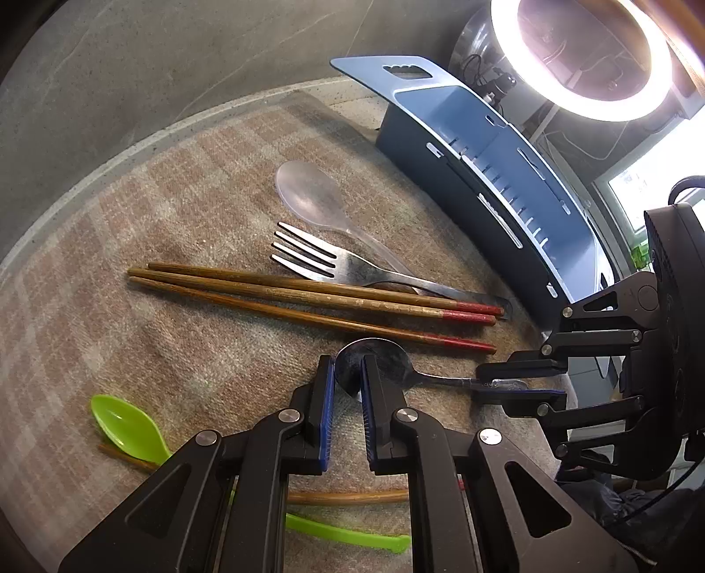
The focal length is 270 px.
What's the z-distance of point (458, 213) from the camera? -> approx. 19.2 centimetres
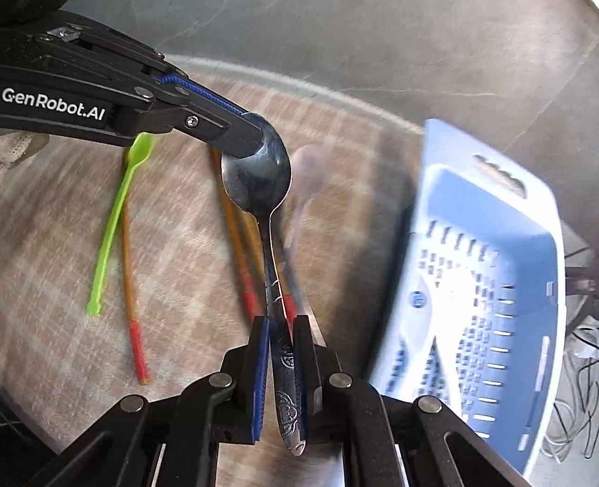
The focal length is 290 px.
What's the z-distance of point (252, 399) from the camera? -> approx. 7.1 centimetres
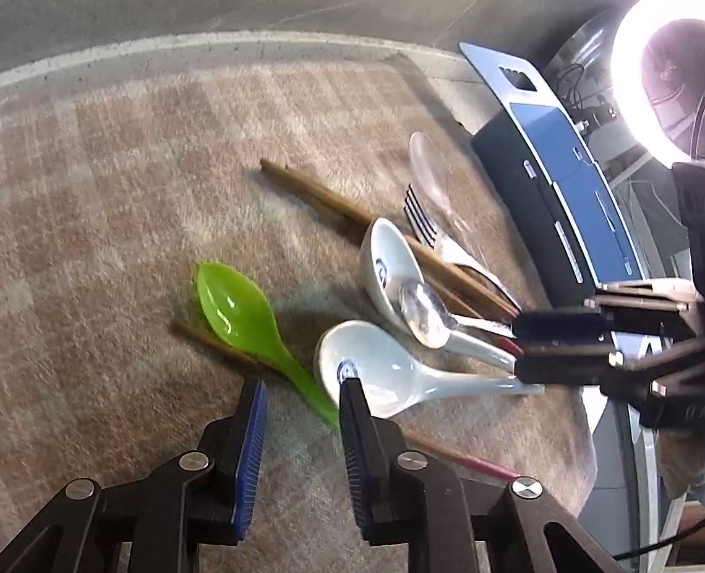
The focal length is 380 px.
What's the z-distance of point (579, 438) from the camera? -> approx. 26.4 centimetres
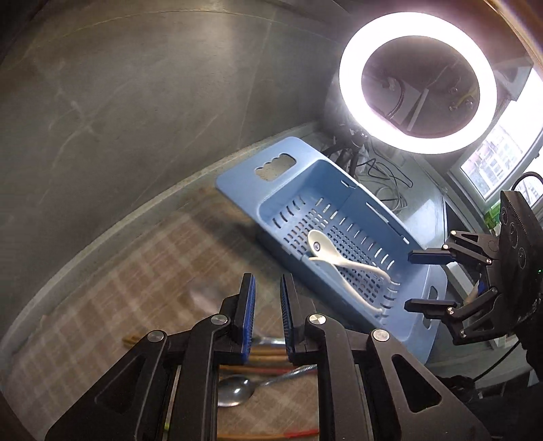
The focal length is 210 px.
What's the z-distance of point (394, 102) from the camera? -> approx. 24.6 centimetres
